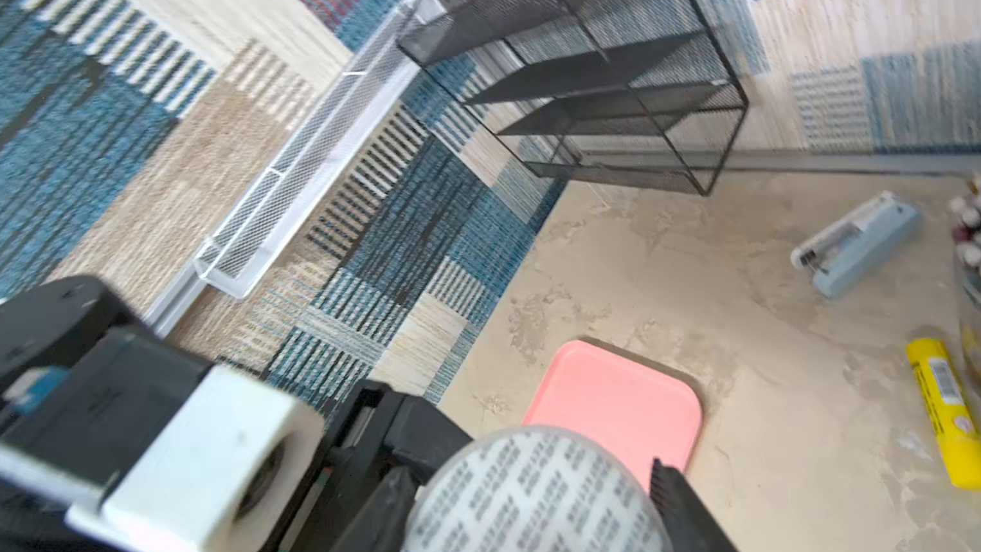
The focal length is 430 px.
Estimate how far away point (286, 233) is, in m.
0.541
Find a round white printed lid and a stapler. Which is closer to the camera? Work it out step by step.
Round white printed lid: at (537, 550), depth: about 7.4 cm
Stapler: at (855, 244), depth: about 40.9 cm
Compare the depths: 7.4 < 40.9
Closer to the camera: round white printed lid
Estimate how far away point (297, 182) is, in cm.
56.7
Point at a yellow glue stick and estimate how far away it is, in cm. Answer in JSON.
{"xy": [962, 445], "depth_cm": 30.1}
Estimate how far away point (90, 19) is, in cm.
47.8
